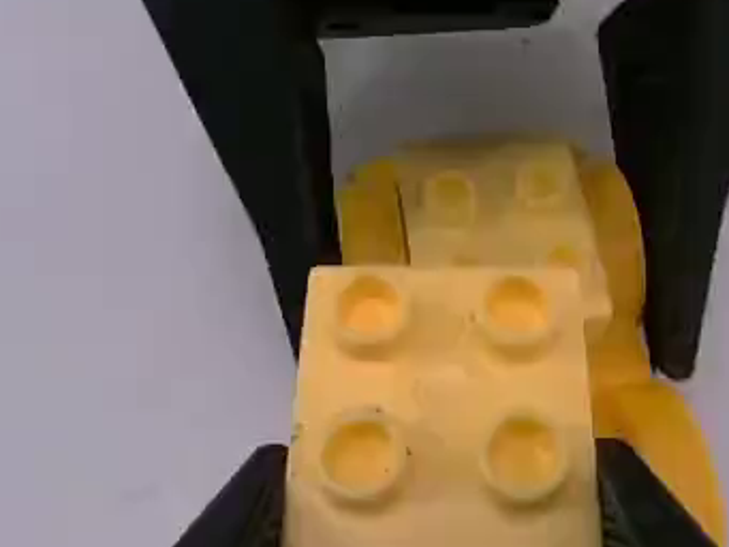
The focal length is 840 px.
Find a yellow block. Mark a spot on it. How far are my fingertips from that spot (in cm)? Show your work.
Where the fingertips would meet: pixel (453, 490), depth ≈ 9.5 cm
Yellow block: pixel (441, 524), depth ≈ 8.2 cm
Ahead = object depth - fingertip depth = 8.2 - 9.5 = -1.3 cm
Right of the fingertips ≈ -0.1 cm
Down from the fingertips ≈ -0.1 cm
Total distance = √(ahead² + right² + down²) = √((-1.3)² + (-0.1)² + (-0.1)²) = 1.3 cm
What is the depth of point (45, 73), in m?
0.210
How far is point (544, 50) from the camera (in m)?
0.218
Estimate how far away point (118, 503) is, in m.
0.158
